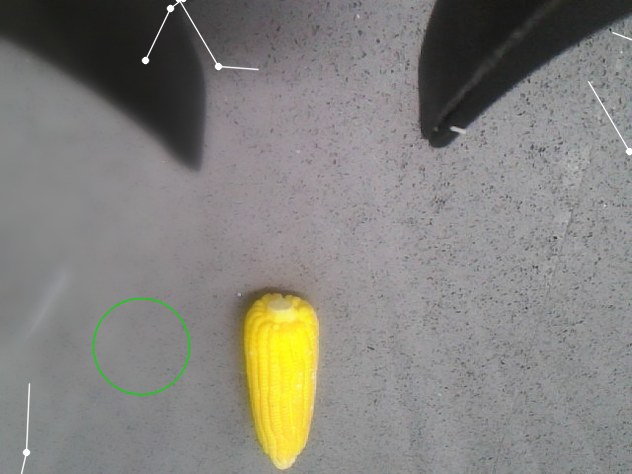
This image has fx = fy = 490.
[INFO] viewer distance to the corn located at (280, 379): 0.335 m
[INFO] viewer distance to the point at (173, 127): 0.097 m
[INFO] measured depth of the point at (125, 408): 0.418 m
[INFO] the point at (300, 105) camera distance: 0.272 m
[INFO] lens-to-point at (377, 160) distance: 0.290 m
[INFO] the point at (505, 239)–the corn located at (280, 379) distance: 0.178 m
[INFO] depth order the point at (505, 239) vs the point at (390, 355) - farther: the point at (390, 355)
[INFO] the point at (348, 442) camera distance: 0.446 m
